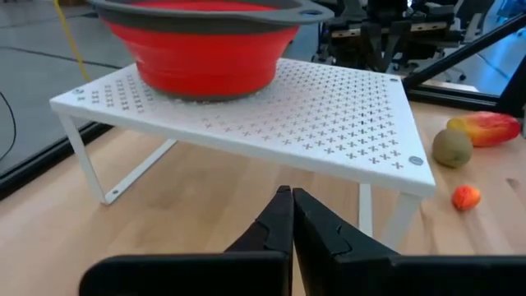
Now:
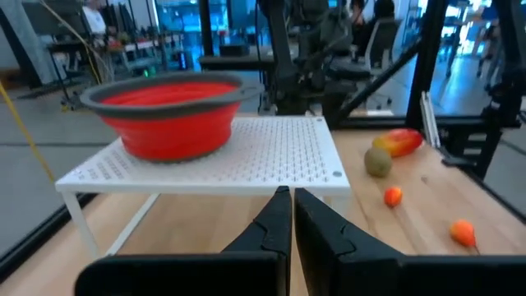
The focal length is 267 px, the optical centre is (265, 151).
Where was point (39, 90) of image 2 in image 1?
hidden
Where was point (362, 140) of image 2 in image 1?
[434, 117]
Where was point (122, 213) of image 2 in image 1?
[141, 148]
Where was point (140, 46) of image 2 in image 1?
out of view
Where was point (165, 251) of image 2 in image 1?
[175, 201]
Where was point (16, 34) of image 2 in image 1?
out of view
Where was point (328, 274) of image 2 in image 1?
on the gripper
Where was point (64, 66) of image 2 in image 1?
out of view
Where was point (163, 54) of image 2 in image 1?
out of view
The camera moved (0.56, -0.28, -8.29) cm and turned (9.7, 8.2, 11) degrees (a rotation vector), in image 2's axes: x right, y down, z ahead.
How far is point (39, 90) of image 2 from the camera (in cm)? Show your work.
Match in image 1: hidden, so can't triangulate
Estimated depth ≈ 403.1 cm
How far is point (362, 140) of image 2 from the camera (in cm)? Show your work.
Match in image 1: (434, 117)
Lens distortion: small
Corrected for the turn = (434, 117) rotated by (-9.7, -8.2, -11) degrees = (378, 138)
Parallax in x = 378 - 362 = 16 px
Pixels from centre = 378 - 265 = 113 px
Depth = (focal length * move right - pixels from centre * move ahead) / parallax = (267 * 0.56 - 113 * (-8.29)) / 16 = (149.52 - (-936.77)) / 16 = 1086.29 / 16 = 67.9 cm
